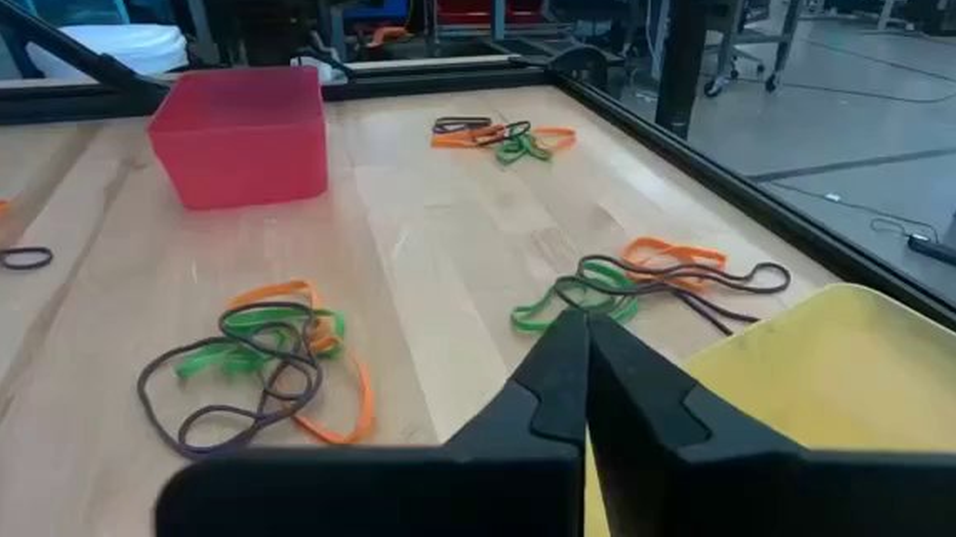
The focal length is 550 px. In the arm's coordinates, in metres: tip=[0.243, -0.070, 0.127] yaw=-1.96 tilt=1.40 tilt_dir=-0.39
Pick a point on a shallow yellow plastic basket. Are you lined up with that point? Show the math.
Shallow yellow plastic basket: at (848, 371)
Going straight down, the gripper lands: below the image
Error right in the image ≈ 0.148 m
Error up in the image ≈ 0.118 m
Image right, in the arm's axes = (cos(yaw), sin(yaw)) = (cos(-1.96), sin(-1.96)) = (-0.379, -0.925)
Image up, in the arm's axes = (-sin(yaw), cos(yaw)) = (0.925, -0.379)
Move = error right × image right + error up × image up = 0.148 × (-0.379, -0.925) + 0.118 × (0.925, -0.379) = (0.053, -0.182) m
Target = tip + move = (0.243, -0.070) + (0.053, -0.182) = (0.296, -0.252) m
Length of the move = √(0.053² + (-0.182)²) = 0.190 m
Lined up (within 0.02 m)? 0.190 ≥ 0.02, so no
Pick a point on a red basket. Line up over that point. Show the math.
Red basket: at (224, 137)
Going straight down, the gripper lands: below the image
Error right in the image ≈ -0.244 m
Error up in the image ≈ 0.302 m
Image right, in the arm's axes = (cos(yaw), sin(yaw)) = (cos(-1.96), sin(-1.96)) = (-0.379, -0.925)
Image up, in the arm's axes = (-sin(yaw), cos(yaw)) = (0.925, -0.379)
Move = error right × image right + error up × image up = -0.244 × (-0.379, -0.925) + 0.302 × (0.925, -0.379) = (0.372, 0.111) m
Target = tip + move = (0.243, -0.070) + (0.372, 0.111) = (0.615, 0.041) m
Length of the move = √(0.372² + 0.111²) = 0.388 m
Lined up before moving (within 0.02 m)? 0.388 ≥ 0.02, so no
